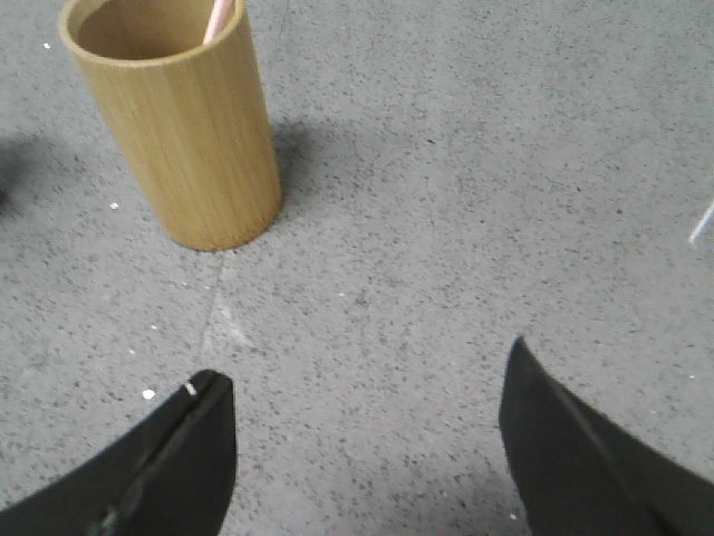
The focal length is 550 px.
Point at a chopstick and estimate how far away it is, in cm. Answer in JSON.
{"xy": [220, 17], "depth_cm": 25.6}
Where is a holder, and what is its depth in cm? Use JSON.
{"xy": [184, 117], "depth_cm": 24.8}
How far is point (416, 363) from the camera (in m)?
0.285
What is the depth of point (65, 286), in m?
0.321
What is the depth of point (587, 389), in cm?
27.4
